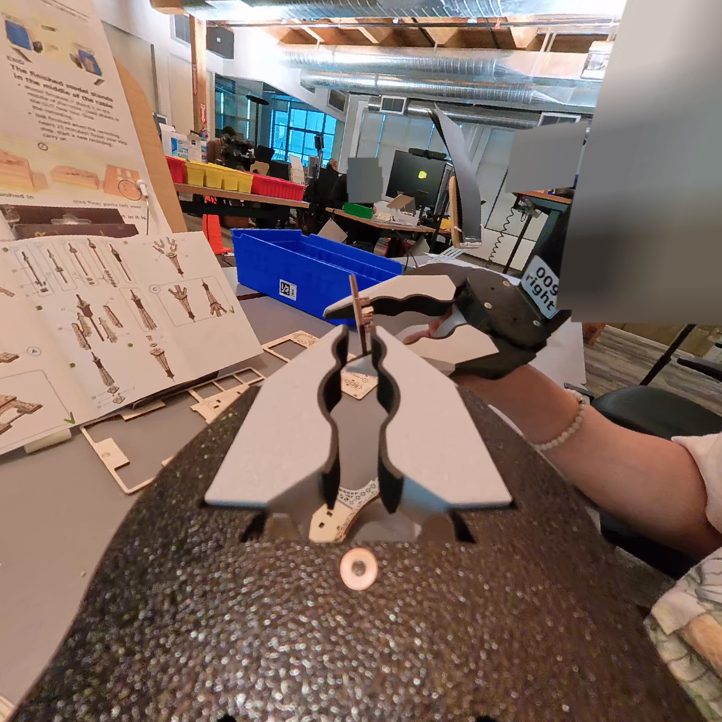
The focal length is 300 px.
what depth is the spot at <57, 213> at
The camera is 0.293 meters from the spot at <57, 213>.
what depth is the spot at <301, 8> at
The camera is 3.644 meters from the spot at <301, 8>.
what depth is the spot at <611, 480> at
The camera is 0.294 meters from the spot at <611, 480>.
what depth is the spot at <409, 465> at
The camera is 0.072 meters from the spot at <409, 465>.
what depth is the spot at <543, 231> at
The camera is 2.543 meters from the spot at <543, 231>.
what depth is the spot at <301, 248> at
The camera is 0.754 meters from the spot at <301, 248>.
